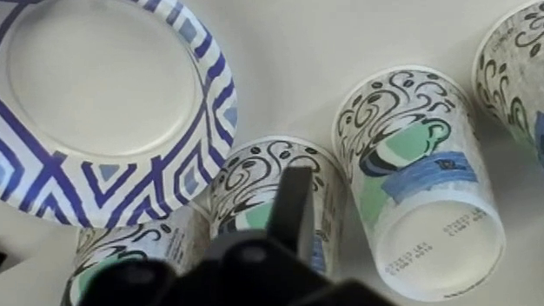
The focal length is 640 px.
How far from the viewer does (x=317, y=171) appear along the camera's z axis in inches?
14.74

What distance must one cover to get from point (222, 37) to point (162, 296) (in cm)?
26.2

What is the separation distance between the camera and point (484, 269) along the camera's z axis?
0.947ft

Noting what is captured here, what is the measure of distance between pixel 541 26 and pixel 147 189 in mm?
237

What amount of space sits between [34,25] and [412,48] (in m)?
0.203

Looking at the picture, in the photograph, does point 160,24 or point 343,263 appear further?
point 343,263

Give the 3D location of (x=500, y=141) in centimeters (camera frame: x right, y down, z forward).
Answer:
(14.4, -0.7, 38.6)

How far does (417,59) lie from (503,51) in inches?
1.97

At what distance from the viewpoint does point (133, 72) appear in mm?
366

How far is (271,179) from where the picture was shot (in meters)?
0.358

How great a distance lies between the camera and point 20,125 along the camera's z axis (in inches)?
15.04

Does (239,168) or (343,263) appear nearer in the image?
(239,168)

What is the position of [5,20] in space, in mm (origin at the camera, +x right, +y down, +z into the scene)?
(-132, -67, 340)

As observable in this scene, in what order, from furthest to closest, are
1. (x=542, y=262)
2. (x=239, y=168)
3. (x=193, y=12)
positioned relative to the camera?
(x=542, y=262)
(x=239, y=168)
(x=193, y=12)

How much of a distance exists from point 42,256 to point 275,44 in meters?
0.211

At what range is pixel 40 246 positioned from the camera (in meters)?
0.436

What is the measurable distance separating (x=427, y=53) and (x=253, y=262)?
0.268 meters

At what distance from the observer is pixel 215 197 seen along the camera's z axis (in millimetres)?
378

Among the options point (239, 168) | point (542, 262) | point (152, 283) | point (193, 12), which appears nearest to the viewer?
point (152, 283)

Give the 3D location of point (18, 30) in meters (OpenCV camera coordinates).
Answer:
(-0.131, -0.065, 0.355)

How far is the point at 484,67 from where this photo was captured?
0.345 meters

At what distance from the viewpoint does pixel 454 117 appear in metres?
0.324

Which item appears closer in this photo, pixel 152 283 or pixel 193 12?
pixel 152 283
